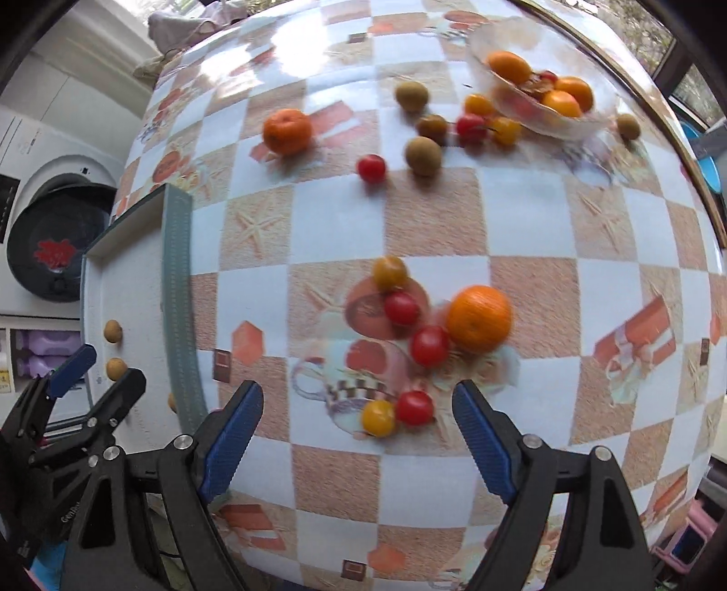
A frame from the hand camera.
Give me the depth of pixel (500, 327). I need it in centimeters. 12.4 centimetres.
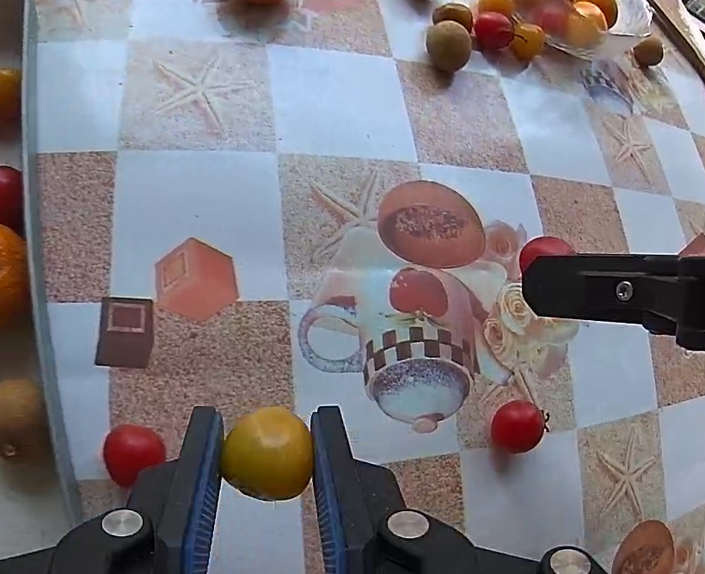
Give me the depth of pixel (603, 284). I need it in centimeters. 13.4 centimetres.
